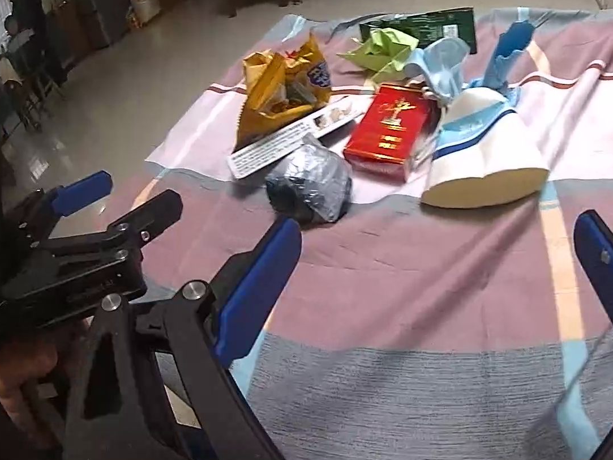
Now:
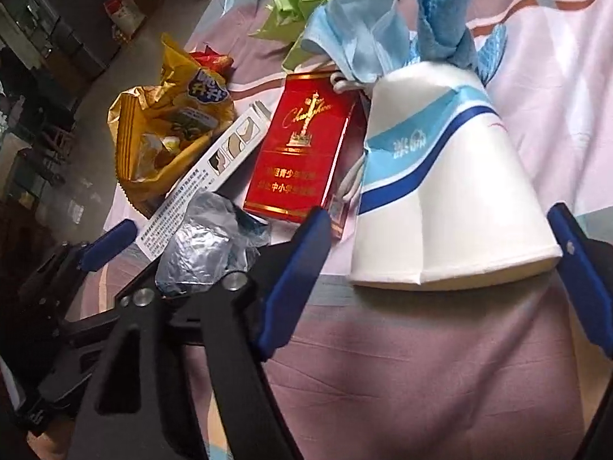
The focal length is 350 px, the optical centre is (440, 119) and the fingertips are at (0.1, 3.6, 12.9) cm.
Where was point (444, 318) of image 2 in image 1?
[469, 221]
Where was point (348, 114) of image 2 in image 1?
[426, 113]
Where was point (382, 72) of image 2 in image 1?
[454, 93]
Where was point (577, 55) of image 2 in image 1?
[559, 109]
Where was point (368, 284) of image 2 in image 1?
[429, 199]
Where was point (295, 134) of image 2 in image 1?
[387, 117]
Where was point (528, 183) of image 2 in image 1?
[533, 145]
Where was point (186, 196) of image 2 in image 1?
[288, 138]
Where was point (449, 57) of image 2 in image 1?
[498, 88]
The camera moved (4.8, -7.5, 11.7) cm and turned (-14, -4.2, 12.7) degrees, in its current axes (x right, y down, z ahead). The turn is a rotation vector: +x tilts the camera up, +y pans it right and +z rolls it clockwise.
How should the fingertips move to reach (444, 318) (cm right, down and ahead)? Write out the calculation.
Same point in image 1: (469, 221)
Lens distortion: too large to triangulate
Depth: about 12.4 cm
Right of the camera: about 0.1 cm
Down from the camera: about 8.0 cm
From the fingertips = (right, down, depth) - fingertips = (0.1, 8.0, 12.4) - (0.1, 3.6, 12.9) = (0.0, 4.4, -0.5) cm
Between the fingers? no
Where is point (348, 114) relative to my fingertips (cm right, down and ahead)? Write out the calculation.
Same point in image 1: (426, 113)
Lens distortion: small
With the camera's turn undone = (426, 113) rotated by (14, 4.2, -12.7) degrees = (441, 27)
Disparity in x = 441 - 348 = 93 px
Pixels from centre = 441 - 440 = 1 px
Depth = (focal length * move right - pixels from centre * move ahead) / disparity = (350 * 4.8 - 1 * 11.7) / 93 = (1680 - 11.7) / 93 = 1668.3 / 93 = 17.9 cm
Right of the camera = (x - centre x) * depth / focal length = (348 - 440) * 17.9 / 350 = -4.7 cm
Down from the camera = (y - centre y) * depth / focal length = (114 - 119) * 17.9 / 350 = -0.3 cm
From the fingertips = (right, down, depth) - fingertips = (-4.7, -0.3, 17.9) - (0.1, 3.6, 12.9) = (-4.8, -3.9, 5.0) cm
Between the fingers? no
